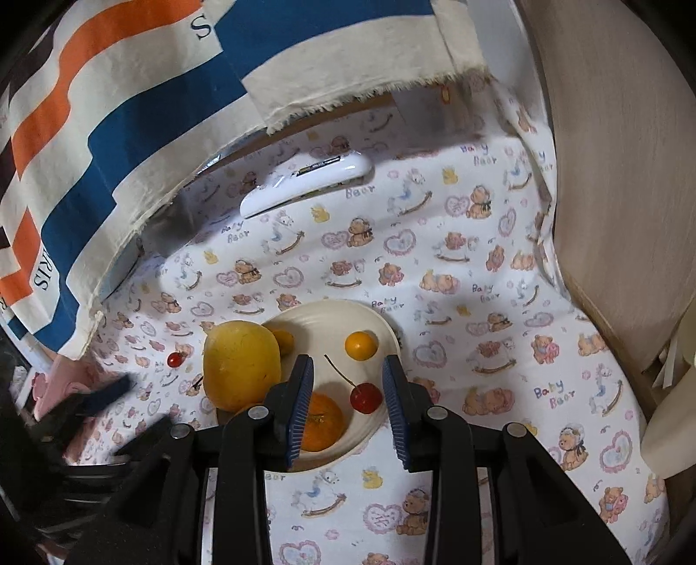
Prompt: Could you estimate the x, y, z coordinates of the cherry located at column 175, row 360 relative to the camera? I'd like them in centimetres, and the axes are x right, y down, z forward.
Response: [-27.1, 10.5, 34.6]

